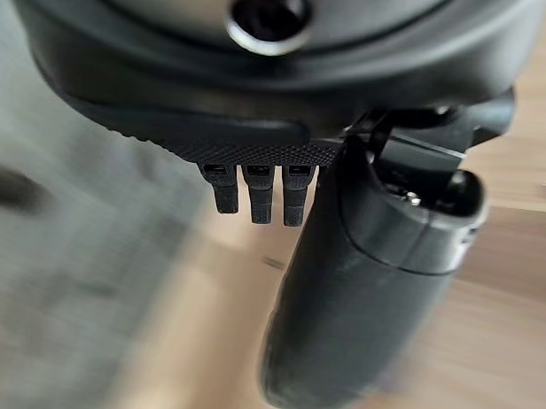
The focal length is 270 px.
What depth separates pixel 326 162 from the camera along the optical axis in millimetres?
88

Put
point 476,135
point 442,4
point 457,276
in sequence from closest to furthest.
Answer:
1. point 442,4
2. point 476,135
3. point 457,276

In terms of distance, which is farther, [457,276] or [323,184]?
[457,276]

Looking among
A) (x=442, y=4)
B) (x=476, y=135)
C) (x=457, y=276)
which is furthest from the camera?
(x=457, y=276)

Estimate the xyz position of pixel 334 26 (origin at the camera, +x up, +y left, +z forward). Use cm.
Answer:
(2.7, -0.9, 4.1)

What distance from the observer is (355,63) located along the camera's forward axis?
1.72 inches

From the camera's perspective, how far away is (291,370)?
0.282ft

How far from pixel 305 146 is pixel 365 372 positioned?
69 mm

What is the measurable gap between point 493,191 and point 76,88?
0.368m

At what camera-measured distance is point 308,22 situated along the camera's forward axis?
0.136ft

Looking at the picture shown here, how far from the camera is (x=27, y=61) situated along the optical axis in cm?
51.7

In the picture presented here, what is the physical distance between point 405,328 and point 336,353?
0.021 m

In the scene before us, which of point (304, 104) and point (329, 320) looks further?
point (329, 320)

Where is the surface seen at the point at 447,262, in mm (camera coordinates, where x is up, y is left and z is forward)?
(-13, -39, 58)

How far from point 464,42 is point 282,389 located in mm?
107

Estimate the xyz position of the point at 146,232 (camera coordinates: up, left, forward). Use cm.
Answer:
(-6.6, 30.0, 65.5)

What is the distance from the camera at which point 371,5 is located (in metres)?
0.039

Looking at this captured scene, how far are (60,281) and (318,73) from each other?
71.3 centimetres

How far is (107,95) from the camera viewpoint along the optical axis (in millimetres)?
51

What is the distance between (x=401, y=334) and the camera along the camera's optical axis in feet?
0.225

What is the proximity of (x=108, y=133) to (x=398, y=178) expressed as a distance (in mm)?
669

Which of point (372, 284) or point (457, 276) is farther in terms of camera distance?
point (457, 276)

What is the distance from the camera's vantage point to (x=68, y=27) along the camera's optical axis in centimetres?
4.2
